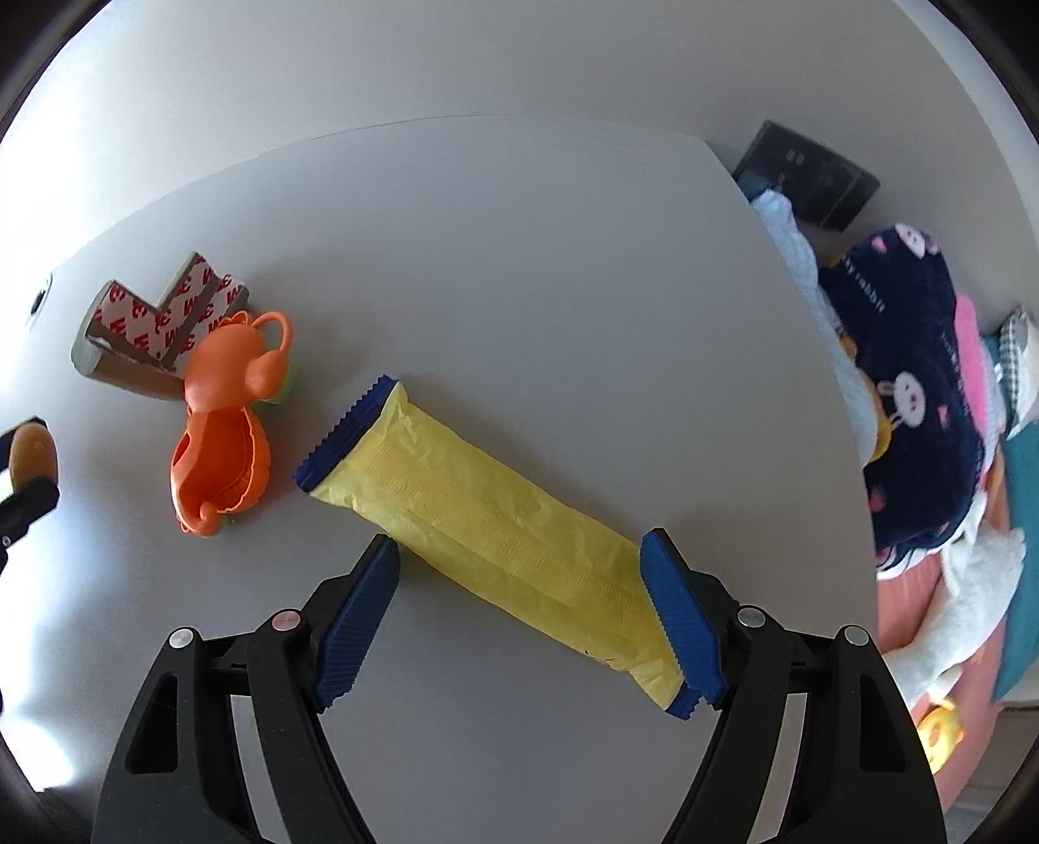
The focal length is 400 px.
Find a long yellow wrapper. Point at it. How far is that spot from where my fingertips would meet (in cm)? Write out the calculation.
Where the fingertips would meet: pixel (522, 546), depth ≈ 12.9 cm
Long yellow wrapper: pixel (492, 532), depth ≈ 11.2 cm
Ahead = object depth − fingertip depth = 11.2 − 12.9 = -1.7 cm
Right of the fingertips ≈ -0.9 cm
Down from the fingertips ≈ -0.9 cm
Straight-line distance = √(ahead² + right² + down²) = √((-1.7)² + (-0.9)² + (-0.9)²) = 2.1 cm
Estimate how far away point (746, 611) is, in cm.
7.2
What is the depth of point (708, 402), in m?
0.145
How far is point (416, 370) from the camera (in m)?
0.137
